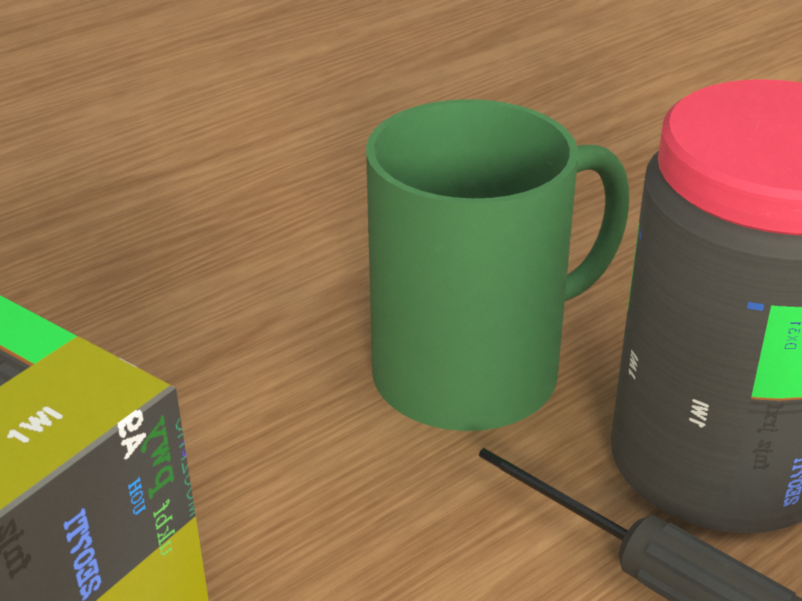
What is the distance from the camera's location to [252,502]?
1.443 ft

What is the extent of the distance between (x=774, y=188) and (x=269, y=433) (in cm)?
21.8

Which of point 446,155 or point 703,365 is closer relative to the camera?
point 703,365

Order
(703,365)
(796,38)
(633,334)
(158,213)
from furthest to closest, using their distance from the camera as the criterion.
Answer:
(796,38), (158,213), (633,334), (703,365)

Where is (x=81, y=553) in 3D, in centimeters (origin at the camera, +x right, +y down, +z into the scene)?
(-6.3, 5.0, 23.7)

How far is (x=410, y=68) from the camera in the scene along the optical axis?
2.399 ft

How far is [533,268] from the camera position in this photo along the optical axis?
0.432 m

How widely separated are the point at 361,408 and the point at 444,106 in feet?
0.404

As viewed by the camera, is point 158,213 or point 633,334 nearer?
point 633,334

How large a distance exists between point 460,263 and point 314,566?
0.382ft

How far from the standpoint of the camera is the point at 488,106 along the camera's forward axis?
468 millimetres

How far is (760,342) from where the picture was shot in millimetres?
370

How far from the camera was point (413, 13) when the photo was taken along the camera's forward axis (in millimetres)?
798

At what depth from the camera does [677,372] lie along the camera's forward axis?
0.392 metres

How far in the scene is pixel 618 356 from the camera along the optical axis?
507 millimetres

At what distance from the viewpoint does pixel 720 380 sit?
38.3 centimetres

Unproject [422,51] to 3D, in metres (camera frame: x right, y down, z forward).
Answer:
(0.013, -0.155, 0.751)

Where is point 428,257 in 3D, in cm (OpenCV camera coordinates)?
(1.0, -1.5, 42.6)

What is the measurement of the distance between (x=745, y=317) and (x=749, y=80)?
85mm

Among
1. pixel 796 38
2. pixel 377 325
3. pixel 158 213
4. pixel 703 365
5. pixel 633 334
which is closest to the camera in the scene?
pixel 703 365

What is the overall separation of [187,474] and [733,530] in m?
0.231

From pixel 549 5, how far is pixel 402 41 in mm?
114

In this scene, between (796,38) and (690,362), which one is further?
(796,38)
